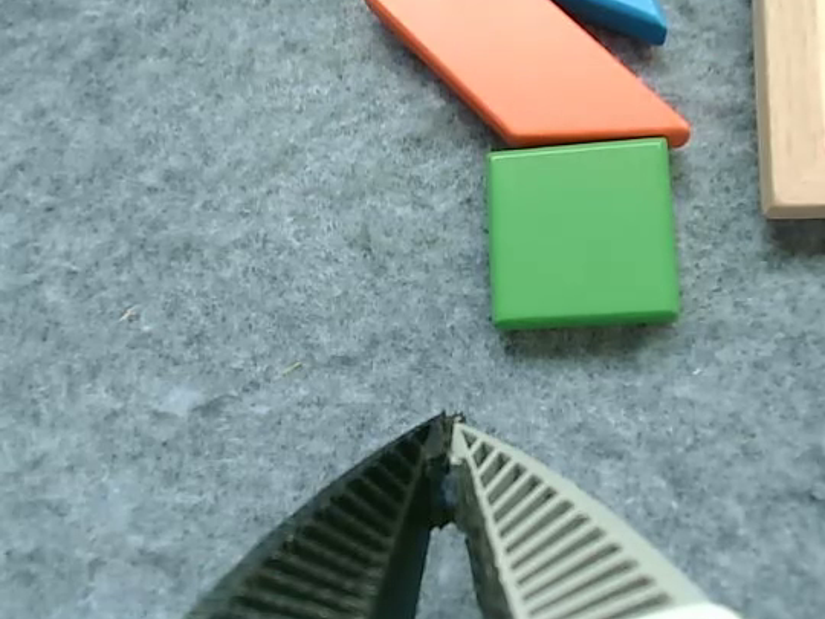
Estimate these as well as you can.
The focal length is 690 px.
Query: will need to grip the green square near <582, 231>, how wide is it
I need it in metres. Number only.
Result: 0.034
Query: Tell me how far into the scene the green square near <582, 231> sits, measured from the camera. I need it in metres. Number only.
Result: 0.130
